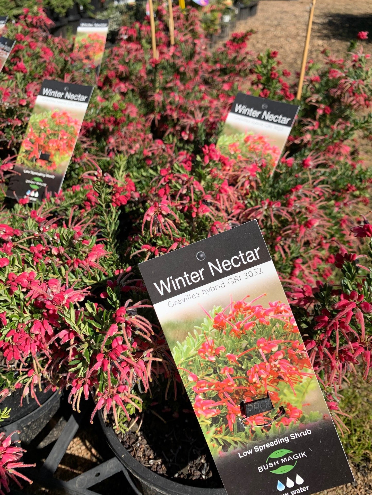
Width of the plant label tag at (x=49, y=140) please. Give it in centimetres.
5.1
Tell me how long the plant label tag at (x=49, y=140) is, end to end. Give it in centimetres.
12.5
